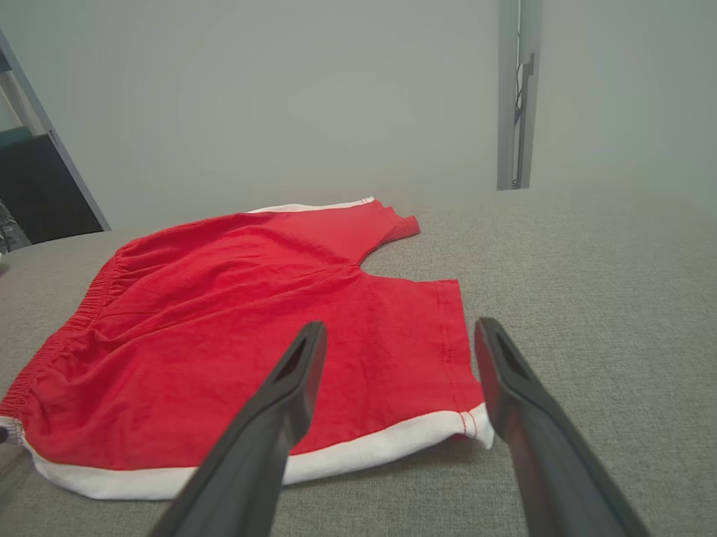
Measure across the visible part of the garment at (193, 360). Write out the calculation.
Actual span ≈ 29.2 cm
Endpoints: (4, 396), (463, 311)
Apparent span = sqrt((463 - 4)^2 + (396 - 311)^2) = 467 px
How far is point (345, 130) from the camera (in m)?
0.73
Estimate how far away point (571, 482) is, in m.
0.06
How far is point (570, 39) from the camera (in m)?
0.62
